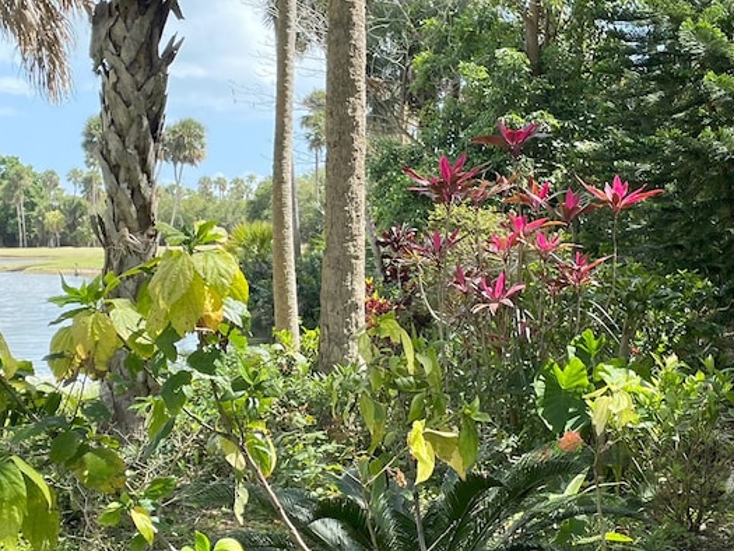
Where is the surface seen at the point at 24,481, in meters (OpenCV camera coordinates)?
(-0.49, 0.30, 1.08)

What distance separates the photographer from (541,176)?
38.2 ft

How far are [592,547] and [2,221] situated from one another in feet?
121

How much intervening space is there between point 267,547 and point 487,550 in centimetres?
70

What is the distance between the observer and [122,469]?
1.36m

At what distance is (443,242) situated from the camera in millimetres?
3023

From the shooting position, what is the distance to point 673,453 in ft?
9.80

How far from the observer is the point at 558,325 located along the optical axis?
4030mm

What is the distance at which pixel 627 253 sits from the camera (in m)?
6.65

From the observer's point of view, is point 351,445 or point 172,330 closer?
point 172,330

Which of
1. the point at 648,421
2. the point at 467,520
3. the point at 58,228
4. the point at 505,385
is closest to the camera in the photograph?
the point at 467,520

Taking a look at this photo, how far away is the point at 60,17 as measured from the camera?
27.2 ft

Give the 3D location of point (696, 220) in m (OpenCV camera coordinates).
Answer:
(2.42, -0.40, 5.73)

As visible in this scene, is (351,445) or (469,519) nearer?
(469,519)

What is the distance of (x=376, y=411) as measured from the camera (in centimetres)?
138

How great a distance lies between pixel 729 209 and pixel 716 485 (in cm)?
328

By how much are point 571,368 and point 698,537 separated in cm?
170

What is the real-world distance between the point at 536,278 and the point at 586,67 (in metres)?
9.67

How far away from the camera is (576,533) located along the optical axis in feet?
6.47

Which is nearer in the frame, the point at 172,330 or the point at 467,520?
the point at 172,330

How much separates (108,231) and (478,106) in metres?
9.68

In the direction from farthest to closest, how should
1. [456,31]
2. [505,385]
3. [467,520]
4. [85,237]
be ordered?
1. [456,31]
2. [85,237]
3. [505,385]
4. [467,520]

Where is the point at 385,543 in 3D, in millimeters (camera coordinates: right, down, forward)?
(53, 782, 2232)
